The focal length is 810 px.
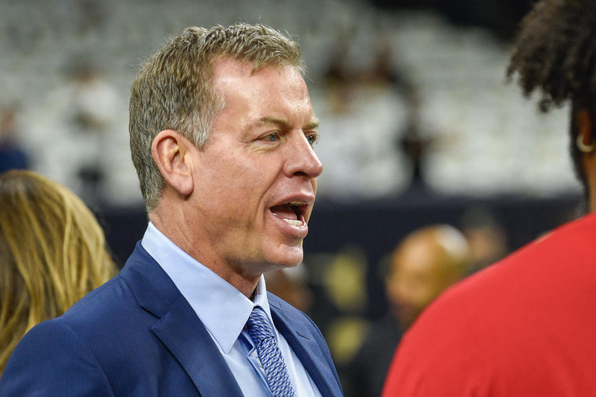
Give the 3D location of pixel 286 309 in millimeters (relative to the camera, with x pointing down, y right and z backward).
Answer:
(280, -28, -2043)

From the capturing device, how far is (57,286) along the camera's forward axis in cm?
212

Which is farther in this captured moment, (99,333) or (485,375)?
(99,333)

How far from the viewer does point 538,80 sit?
1494mm

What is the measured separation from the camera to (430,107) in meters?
11.0

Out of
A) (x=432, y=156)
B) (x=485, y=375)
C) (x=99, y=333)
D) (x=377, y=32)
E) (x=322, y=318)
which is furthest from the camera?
(x=377, y=32)

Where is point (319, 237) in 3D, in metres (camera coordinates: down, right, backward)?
(0.33, 0.18, -6.77)

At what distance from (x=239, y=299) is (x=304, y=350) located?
261 mm

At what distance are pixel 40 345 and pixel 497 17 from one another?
11.7 m

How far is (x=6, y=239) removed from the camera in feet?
7.00

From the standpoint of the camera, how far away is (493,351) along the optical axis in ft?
4.00

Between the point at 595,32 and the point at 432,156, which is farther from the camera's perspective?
the point at 432,156

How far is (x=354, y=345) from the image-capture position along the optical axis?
6.45 m

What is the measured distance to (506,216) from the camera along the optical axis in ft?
23.8

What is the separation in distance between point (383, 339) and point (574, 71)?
3.63m

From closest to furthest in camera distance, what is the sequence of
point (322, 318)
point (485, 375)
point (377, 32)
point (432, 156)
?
point (485, 375)
point (322, 318)
point (432, 156)
point (377, 32)

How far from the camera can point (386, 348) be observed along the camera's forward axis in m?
4.84

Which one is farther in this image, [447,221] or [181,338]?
[447,221]

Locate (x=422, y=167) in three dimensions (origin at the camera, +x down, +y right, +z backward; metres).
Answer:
(-0.33, 1.28, -8.36)

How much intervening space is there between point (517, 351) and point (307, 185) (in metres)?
0.67

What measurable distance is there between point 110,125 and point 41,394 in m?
7.96

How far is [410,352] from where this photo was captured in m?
1.31

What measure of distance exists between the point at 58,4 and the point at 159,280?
417 inches
